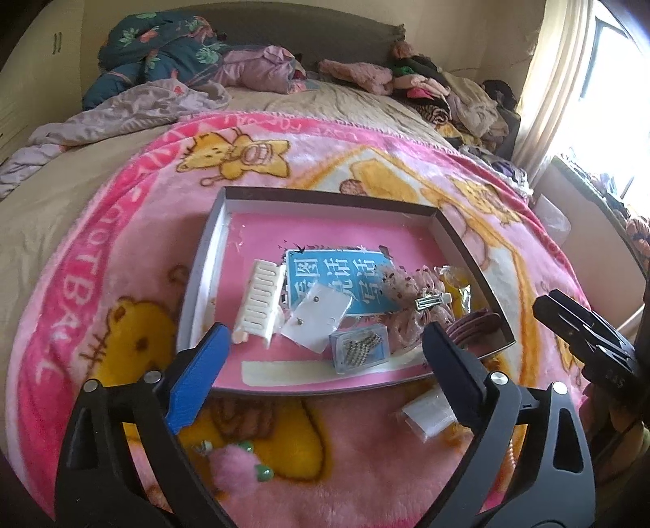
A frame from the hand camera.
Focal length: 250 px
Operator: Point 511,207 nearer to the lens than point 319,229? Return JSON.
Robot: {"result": false}
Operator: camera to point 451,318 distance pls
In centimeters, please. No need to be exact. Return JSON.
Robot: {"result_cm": 22}
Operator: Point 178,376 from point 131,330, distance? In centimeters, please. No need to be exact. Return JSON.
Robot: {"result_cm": 16}
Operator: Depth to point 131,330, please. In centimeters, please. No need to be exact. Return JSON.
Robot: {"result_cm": 17}
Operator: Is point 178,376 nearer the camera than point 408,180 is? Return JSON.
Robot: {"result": true}
